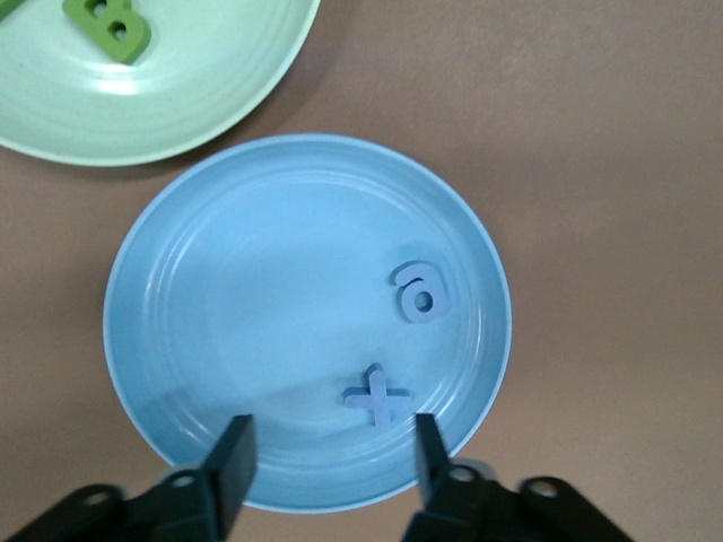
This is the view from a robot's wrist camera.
Could you tell me how far to the left or right the green plate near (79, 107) is from the fingers?
Answer: left by 119 millimetres
Looking down the gripper's axis, how far ahead of the tips is the green plate?
Answer: about 52 millimetres
Which direction, up or down in its own view, must the hand go to point right at the green plate?
Answer: up
